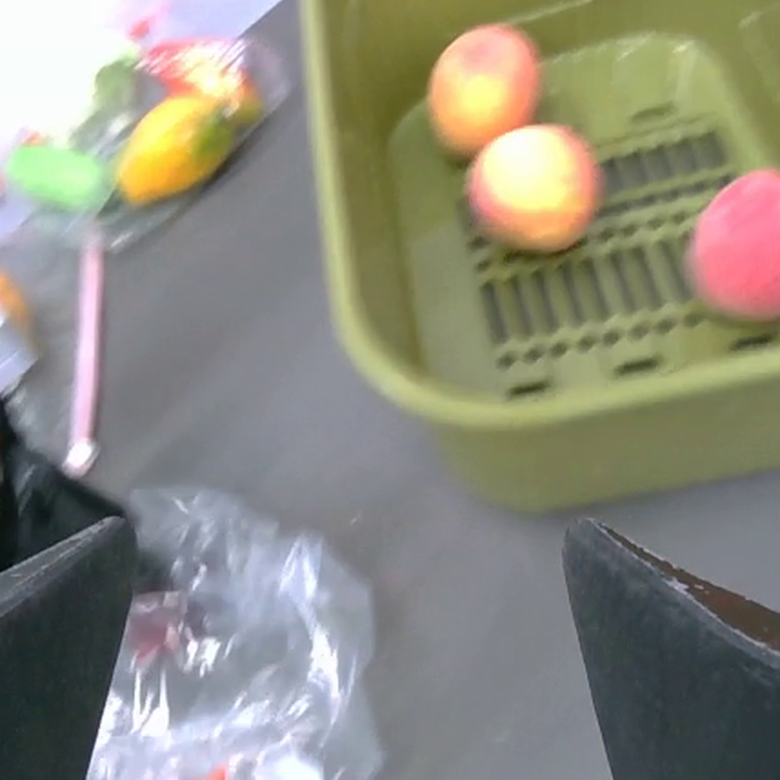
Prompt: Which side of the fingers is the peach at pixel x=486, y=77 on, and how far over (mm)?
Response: 81 mm to the right

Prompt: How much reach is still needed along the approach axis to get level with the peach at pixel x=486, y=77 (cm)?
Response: 38.8 cm

